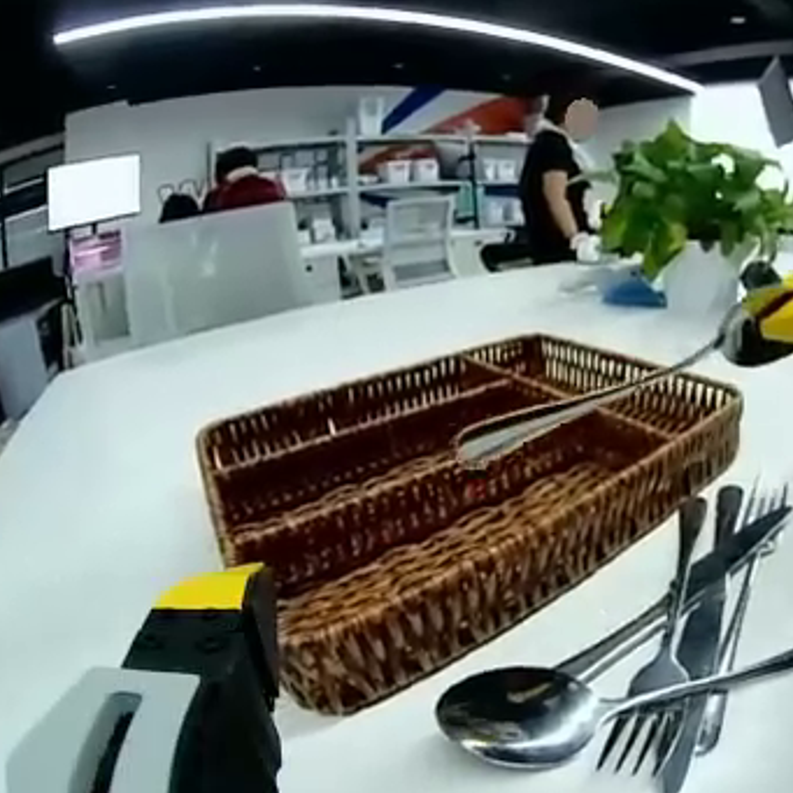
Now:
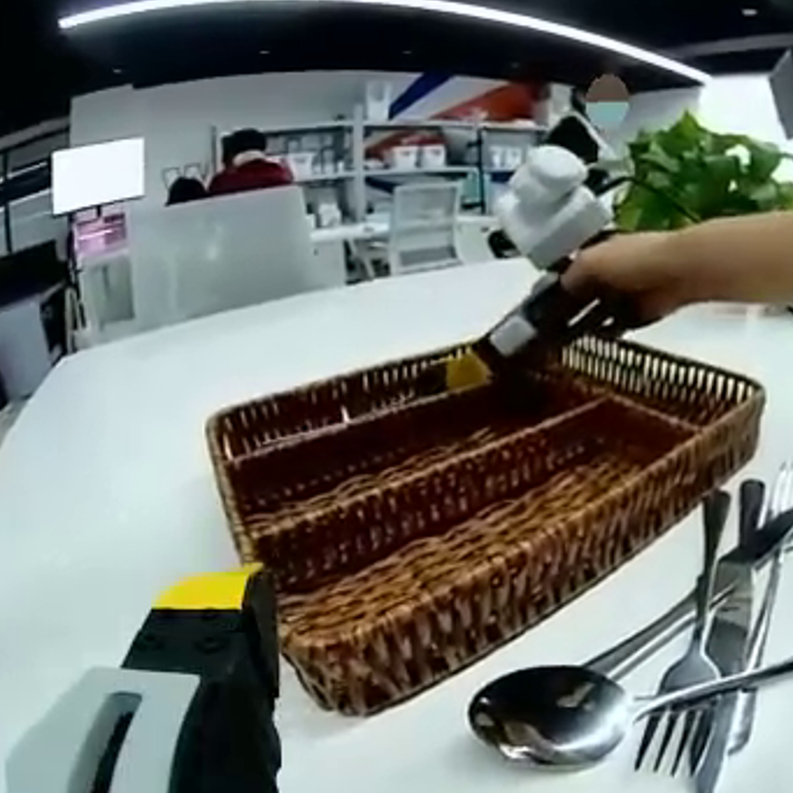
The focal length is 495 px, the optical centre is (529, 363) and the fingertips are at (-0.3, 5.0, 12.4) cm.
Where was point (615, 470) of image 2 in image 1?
[593, 478]
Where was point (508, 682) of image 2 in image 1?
[476, 683]
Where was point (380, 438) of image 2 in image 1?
[363, 449]
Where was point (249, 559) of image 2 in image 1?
[236, 564]
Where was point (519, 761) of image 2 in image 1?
[488, 761]
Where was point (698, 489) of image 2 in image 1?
[674, 496]
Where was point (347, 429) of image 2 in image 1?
[332, 440]
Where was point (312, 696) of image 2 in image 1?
[292, 695]
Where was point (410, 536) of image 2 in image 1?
[390, 543]
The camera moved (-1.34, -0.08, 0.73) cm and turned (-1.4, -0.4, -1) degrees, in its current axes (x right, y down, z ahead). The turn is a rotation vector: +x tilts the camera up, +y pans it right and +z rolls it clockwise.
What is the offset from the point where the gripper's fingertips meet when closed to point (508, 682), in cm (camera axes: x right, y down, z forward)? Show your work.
Match in image 1: (476, 683)
Lens distortion: too large to triangulate
Depth by eye ≈ 15.4 cm
Right of the camera ≈ -0.8 cm
Down from the camera ≈ 11.7 cm
From the fingertips = (right, down, depth) - fingertips = (-0.8, 11.7, 15.4) - (-0.3, 5.0, 12.4) = (-0.5, 6.7, 3.0) cm
Would the fingertips close on that exact spot? no
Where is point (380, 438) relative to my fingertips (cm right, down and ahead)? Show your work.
Match in image 1: (363, 449)
Lens distortion: too large to triangulate
Depth by eye ≈ 31.8 cm
Right of the camera ≈ -10.0 cm
Down from the camera ≈ 5.0 cm
From the fingertips = (right, down, depth) - fingertips = (-10.0, 5.0, 31.8) - (-0.3, 5.0, 12.4) = (-9.7, 0.0, 19.4) cm
Would the fingertips close on that exact spot? no
